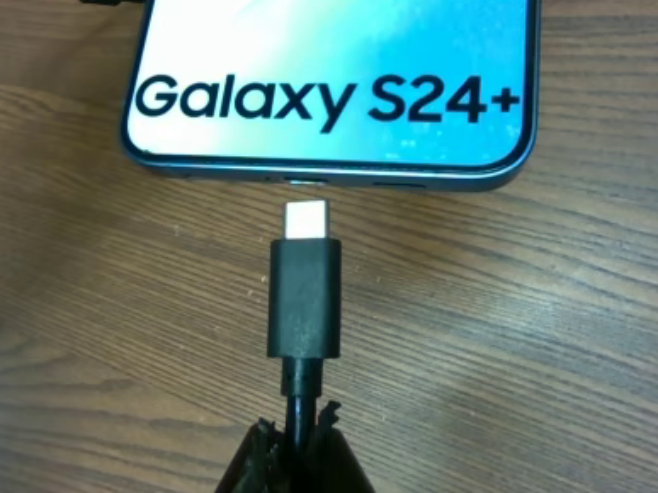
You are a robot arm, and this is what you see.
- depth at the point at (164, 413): 30.9 centimetres
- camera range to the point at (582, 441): 25.0 centimetres
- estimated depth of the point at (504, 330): 26.9 centimetres
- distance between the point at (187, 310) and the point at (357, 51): 24.8 centimetres
